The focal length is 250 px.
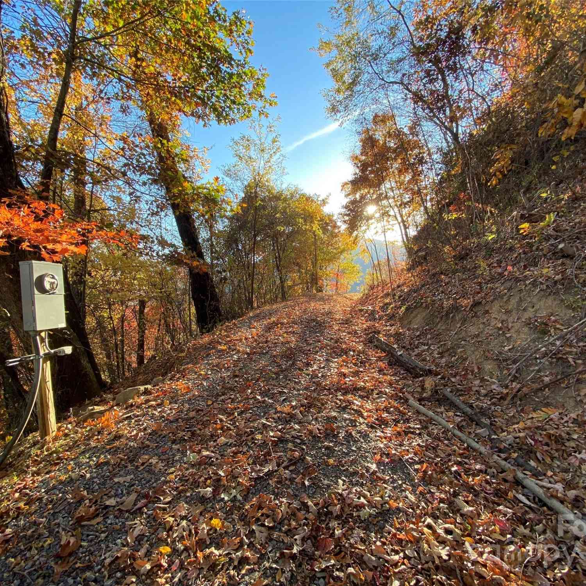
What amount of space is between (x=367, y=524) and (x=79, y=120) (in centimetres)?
790

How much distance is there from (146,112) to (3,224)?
3.67 m

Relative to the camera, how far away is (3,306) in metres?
3.46

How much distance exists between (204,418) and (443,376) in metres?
3.05

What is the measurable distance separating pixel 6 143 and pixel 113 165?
1.31 m

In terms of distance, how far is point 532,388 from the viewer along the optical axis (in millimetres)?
2609

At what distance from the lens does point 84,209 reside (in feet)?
18.5

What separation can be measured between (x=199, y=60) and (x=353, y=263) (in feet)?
64.5

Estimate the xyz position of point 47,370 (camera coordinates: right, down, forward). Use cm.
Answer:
(-246, 77, 252)

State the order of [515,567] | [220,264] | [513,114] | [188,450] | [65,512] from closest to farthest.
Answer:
1. [515,567]
2. [65,512]
3. [188,450]
4. [513,114]
5. [220,264]

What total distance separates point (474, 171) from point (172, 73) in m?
6.61

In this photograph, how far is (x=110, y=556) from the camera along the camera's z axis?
4.72ft

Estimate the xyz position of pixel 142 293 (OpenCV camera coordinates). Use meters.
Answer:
(-4.97, 0.03, 8.33)

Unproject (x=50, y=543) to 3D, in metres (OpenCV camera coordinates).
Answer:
(-1.45, 1.50, 1.51)

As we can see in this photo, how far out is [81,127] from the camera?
16.0 feet

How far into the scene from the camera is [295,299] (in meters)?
11.8

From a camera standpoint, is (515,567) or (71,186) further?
(71,186)

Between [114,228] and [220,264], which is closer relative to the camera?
[114,228]

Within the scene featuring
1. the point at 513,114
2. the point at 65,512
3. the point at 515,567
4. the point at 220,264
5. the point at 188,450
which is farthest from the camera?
the point at 220,264

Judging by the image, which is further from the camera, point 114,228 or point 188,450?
point 114,228

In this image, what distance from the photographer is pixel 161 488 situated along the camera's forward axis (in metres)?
1.88

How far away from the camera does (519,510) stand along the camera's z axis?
1746mm

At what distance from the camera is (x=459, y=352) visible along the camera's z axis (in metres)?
3.63
